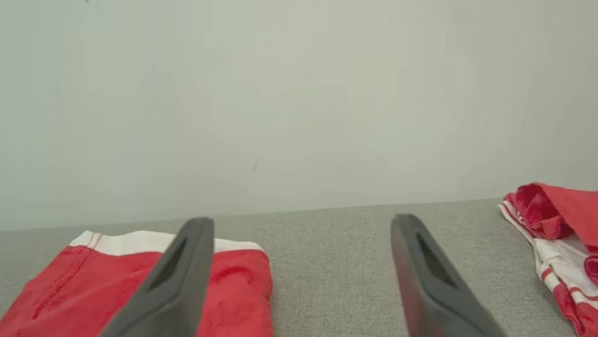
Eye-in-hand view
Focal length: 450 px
<question>Range to the spot at (573, 226)? Report lengths in metres. Return JSON.</question>
<answer>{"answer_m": 0.319}</answer>
<question>In the actual world, the spot at (193, 69) is how far from the spot at (553, 285)? Report lengths in metres. Return JSON.</question>
<answer>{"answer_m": 0.516}</answer>
<question>What depth would a depth sensor at the camera report for the spot at (193, 69)? Report lengths in metres. Return JSON.</question>
<answer>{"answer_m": 0.631}</answer>
<question>How far is the spot at (360, 265) from where the picture was taken? Report lengths in metres. Return JSON.</question>
<answer>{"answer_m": 0.356}</answer>
<question>Find the real distance, not the image one, between the spot at (137, 167) and the spot at (360, 265). Report lengths in metres. Return JSON.</question>
<answer>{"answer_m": 0.449}</answer>
<question>Which object lies further away from the lens, the spot at (553, 285) or the spot at (316, 160)? Return JSON.</question>
<answer>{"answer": "spot at (316, 160)"}</answer>
<question>whats closer to the camera the spot at (137, 167) or the spot at (387, 326)
Return JSON.</question>
<answer>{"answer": "spot at (387, 326)"}</answer>
<question>In three-dimensional space, how far apart are the spot at (387, 326) and the spot at (316, 160)? Report lengths in metres. Return JSON.</question>
<answer>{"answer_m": 0.392}</answer>
